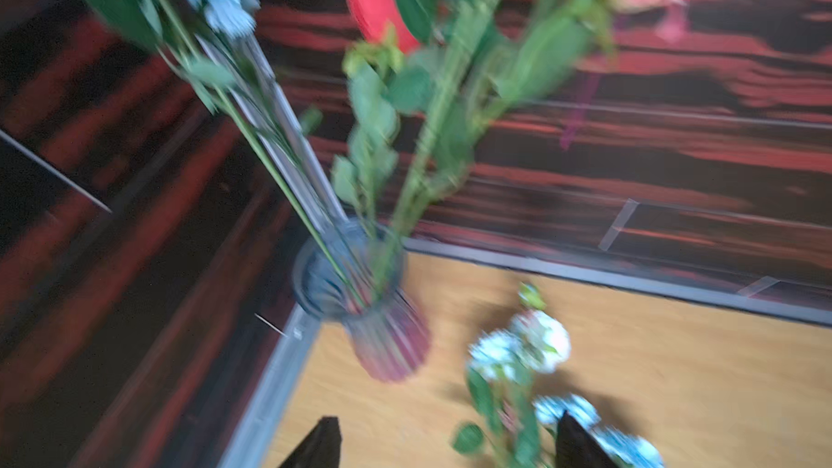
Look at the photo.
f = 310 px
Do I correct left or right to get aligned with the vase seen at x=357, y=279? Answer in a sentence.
Relative to my fingers, the vase seen at x=357, y=279 is on my left.

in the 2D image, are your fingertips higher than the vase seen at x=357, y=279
No.

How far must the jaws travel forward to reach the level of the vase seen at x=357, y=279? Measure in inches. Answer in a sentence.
The gripper's remaining advance to be level with the vase seen at x=357, y=279 is 7.4 inches.

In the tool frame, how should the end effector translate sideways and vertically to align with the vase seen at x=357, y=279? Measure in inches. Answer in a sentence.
Aligning the claw with the vase seen at x=357, y=279 in the tool frame takes 3.1 inches to the left and 2.5 inches down.

